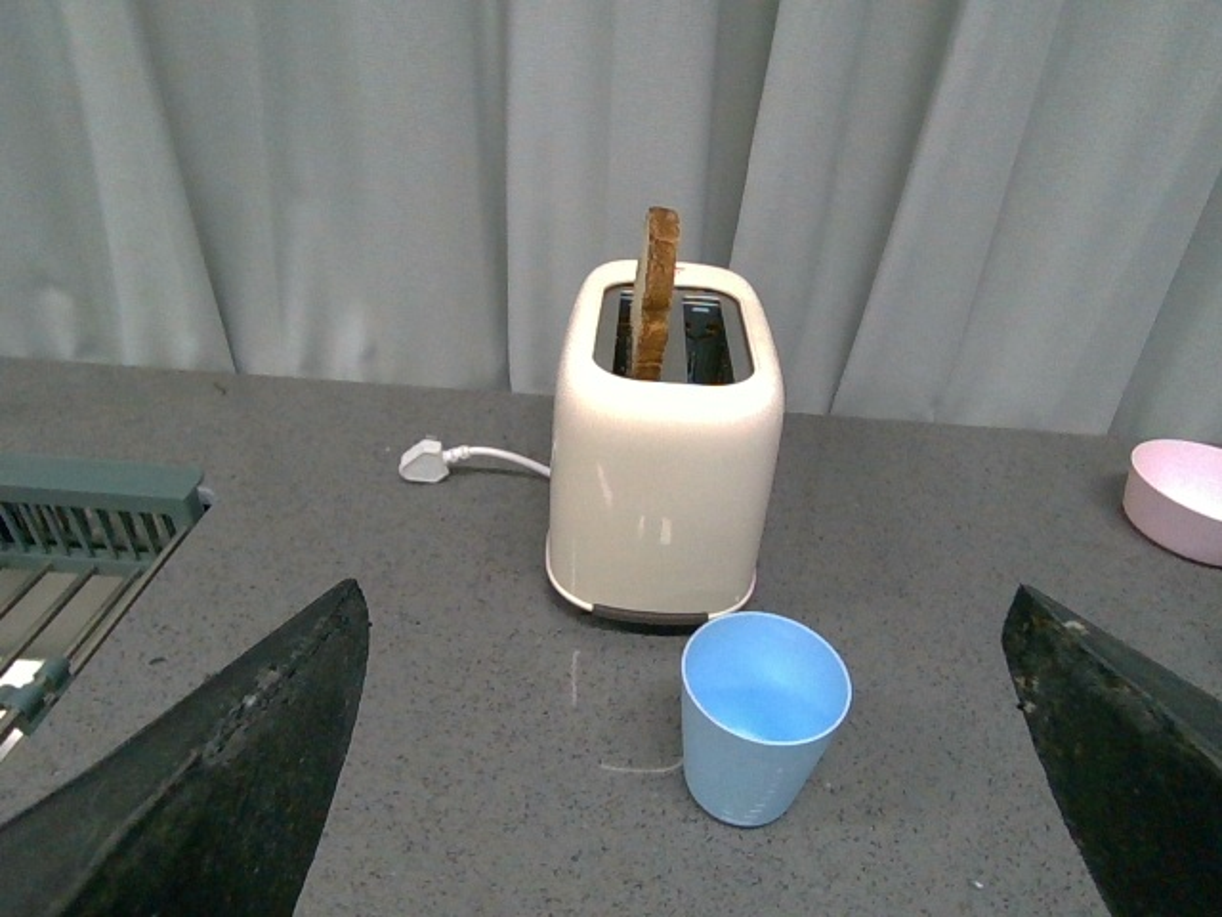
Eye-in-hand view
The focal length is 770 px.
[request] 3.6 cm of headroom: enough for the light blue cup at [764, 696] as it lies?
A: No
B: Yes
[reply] A
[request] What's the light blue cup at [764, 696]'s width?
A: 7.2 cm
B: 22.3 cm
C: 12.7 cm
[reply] A
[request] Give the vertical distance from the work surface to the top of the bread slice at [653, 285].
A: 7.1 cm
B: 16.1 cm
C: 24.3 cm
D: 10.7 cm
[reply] C
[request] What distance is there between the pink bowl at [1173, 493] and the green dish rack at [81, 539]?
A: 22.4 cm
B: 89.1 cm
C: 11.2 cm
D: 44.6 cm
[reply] B
